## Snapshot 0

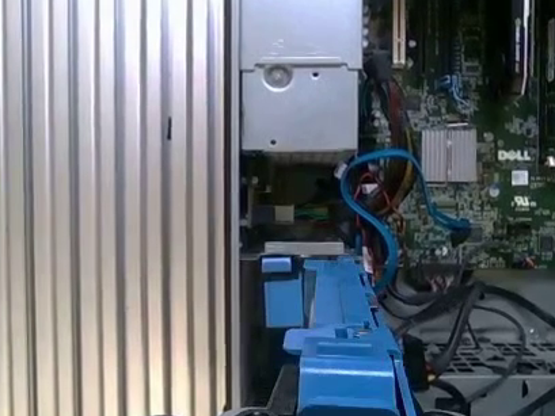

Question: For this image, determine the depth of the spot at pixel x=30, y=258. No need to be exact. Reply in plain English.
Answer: Its depth is about 46 centimeters.

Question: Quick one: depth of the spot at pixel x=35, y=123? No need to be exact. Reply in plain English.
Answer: That's 45 centimeters.

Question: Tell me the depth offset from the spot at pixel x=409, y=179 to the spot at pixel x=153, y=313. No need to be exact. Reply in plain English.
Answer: Around 9 centimeters, I think.

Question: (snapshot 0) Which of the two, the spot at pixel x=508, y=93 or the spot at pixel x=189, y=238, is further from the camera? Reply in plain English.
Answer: The spot at pixel x=189, y=238.

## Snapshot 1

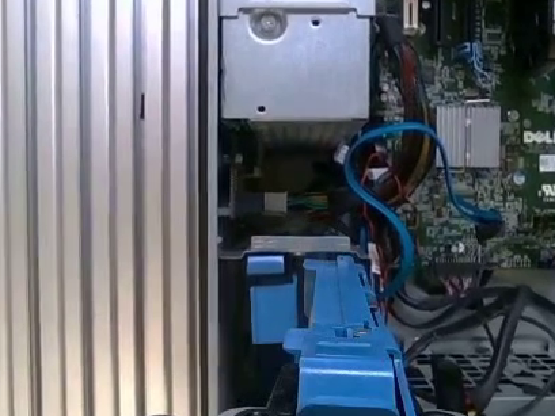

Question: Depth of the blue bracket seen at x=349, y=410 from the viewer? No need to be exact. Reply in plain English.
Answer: Roughly 11 centimeters from the viewpoint.

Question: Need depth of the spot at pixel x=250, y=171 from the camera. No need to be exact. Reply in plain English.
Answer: The depth is 26 centimeters.

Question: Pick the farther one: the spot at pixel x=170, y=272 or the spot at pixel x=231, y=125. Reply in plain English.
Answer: The spot at pixel x=170, y=272 is more distant.

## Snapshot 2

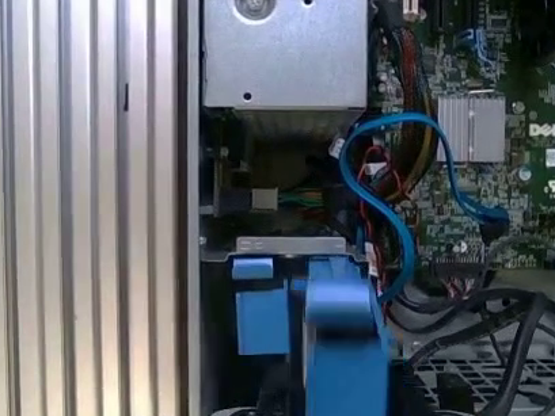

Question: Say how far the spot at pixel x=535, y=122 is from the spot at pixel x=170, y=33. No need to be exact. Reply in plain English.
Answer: About 25 centimeters apart.

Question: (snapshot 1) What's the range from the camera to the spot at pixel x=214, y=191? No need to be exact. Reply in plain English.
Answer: Estimated at 22 centimeters.

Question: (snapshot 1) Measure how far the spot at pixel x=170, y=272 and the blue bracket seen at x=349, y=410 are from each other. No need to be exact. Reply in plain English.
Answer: Looks like 30 centimeters.

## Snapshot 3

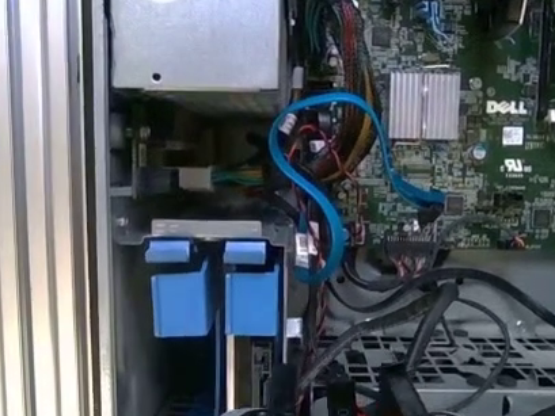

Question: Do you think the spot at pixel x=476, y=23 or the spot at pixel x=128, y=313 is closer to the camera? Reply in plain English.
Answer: Pretty sure it's the spot at pixel x=128, y=313.

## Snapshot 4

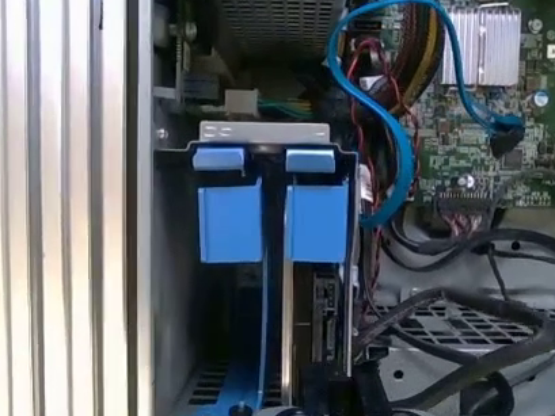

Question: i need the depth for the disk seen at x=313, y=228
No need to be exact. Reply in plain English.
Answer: Estimated at 18 centimeters.

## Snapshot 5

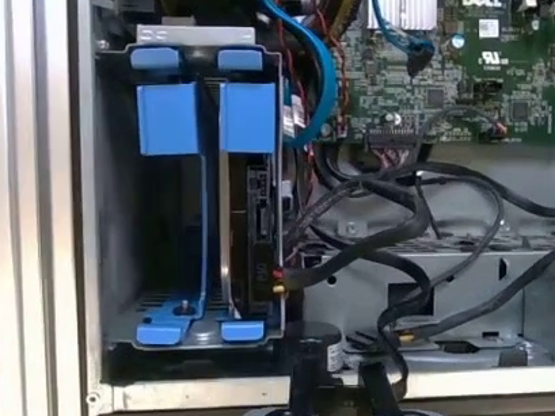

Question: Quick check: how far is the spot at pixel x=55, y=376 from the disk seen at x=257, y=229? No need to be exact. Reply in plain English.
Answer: approx 22 centimeters

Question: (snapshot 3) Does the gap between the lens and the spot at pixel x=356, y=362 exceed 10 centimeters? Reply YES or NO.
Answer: YES

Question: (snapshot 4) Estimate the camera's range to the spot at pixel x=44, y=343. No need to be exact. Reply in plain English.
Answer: I'd estimate 34 centimeters.

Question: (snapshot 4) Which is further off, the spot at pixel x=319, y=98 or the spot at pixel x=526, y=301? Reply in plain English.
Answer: That would be the spot at pixel x=526, y=301.

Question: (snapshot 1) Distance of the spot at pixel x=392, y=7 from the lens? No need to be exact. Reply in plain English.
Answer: Its depth is about 36 centimeters.

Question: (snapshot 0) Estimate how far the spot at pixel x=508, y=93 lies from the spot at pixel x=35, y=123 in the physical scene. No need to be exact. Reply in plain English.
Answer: Roughly 37 centimeters.

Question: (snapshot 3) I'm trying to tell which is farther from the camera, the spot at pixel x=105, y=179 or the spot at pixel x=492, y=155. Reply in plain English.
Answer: The farther one is the spot at pixel x=492, y=155.

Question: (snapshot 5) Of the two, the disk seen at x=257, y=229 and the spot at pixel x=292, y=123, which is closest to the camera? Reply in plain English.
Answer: The disk seen at x=257, y=229 is in front.

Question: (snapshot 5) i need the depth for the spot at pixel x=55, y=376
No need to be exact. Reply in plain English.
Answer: Approximately 35 centimeters.

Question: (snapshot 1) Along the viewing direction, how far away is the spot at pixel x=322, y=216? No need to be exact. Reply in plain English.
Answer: 32 centimeters from the camera.

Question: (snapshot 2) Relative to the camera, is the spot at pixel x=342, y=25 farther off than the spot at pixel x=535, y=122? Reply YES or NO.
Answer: NO

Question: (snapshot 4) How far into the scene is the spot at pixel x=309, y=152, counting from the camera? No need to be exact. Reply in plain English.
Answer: 18 centimeters.

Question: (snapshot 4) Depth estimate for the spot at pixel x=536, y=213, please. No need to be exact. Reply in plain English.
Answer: 32 centimeters.

